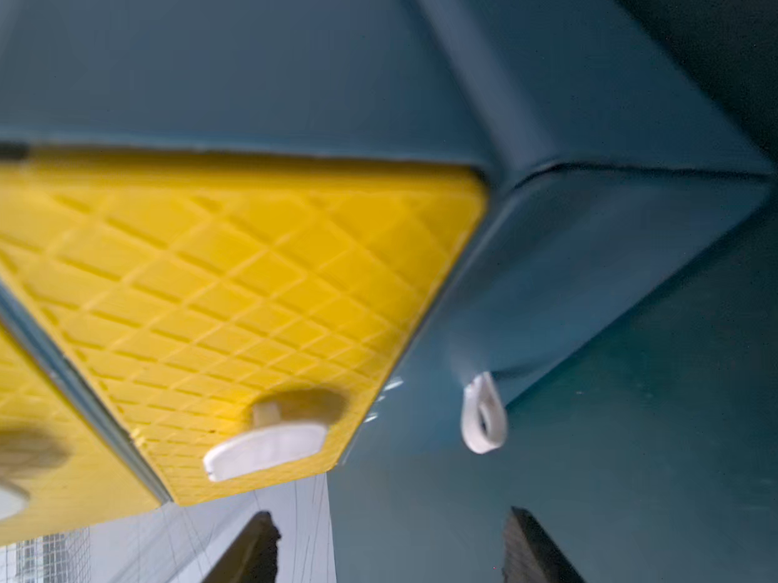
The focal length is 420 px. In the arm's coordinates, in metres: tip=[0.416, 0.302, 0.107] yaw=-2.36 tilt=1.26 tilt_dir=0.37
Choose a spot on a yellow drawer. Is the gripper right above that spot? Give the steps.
Yellow drawer: pixel (221, 283)
Going straight down, the gripper lands at: (675, 476)
Offset right in the picture: about 0.011 m (measured parallel to the ground, though from here the point appears left of the landing spot)
Offset up in the picture: about 0.055 m
Picture right, in the arm's axes = (cos(yaw), sin(yaw)) = (cos(-2.36), sin(-2.36)) = (-0.710, -0.704)
Picture up, in the arm's axes = (-sin(yaw), cos(yaw)) = (0.704, -0.710)
Move = offset right * picture right + offset up * picture up = 0.011 * (-0.710, -0.704) + 0.055 * (0.704, -0.710) = (0.031, -0.047) m
Goal = tip + move = (0.416, 0.302) + (0.031, -0.047) = (0.447, 0.255) m
Length of the move = sqrt(0.031^2 + (-0.047)^2) = 0.056 m
Lined up (within 0.02 m)? 0.056 >= 0.02, so no
